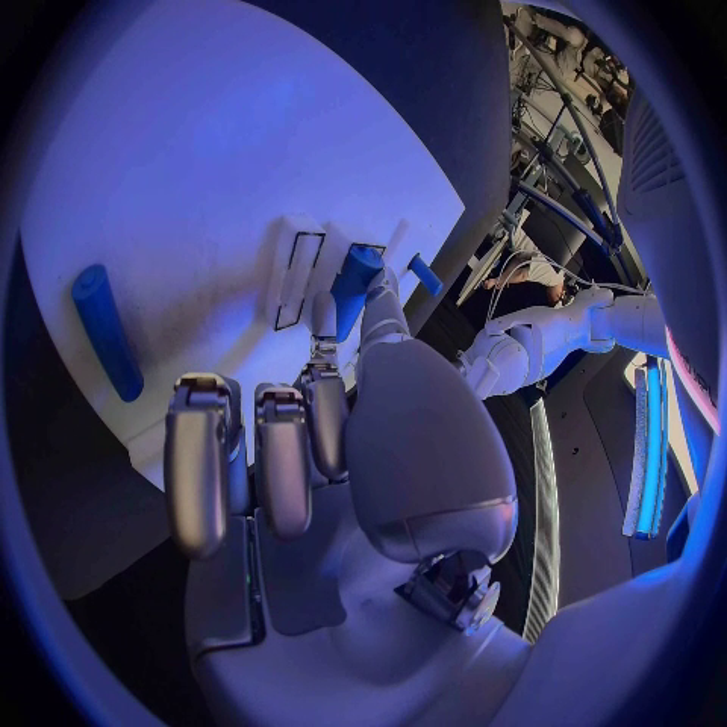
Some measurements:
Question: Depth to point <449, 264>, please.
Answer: The depth is 41.3 centimeters.

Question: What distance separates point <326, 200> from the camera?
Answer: 9.9 centimeters from the camera.

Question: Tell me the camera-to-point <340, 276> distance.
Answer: I'd say 12.2 centimeters.

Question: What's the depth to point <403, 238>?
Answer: 18.4 centimeters from the camera.

